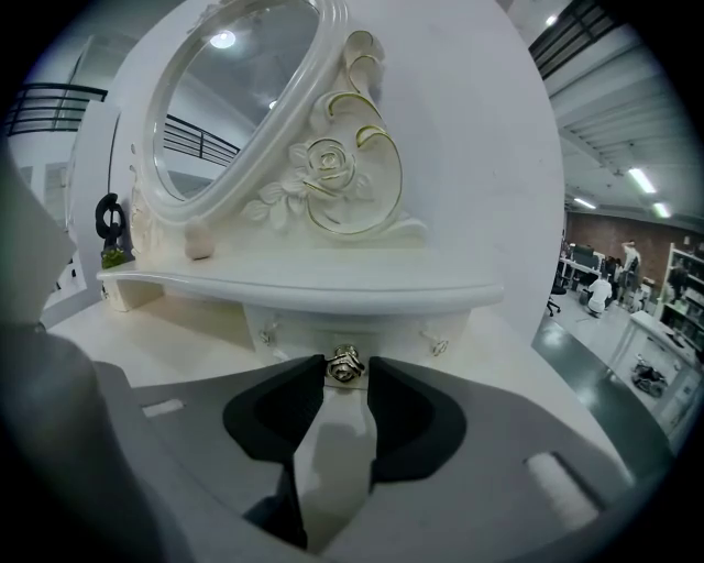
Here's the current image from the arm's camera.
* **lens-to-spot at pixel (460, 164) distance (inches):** 6.5
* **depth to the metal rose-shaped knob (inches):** 4.0
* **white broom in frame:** No.
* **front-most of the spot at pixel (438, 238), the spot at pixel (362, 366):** spot at pixel (362, 366)
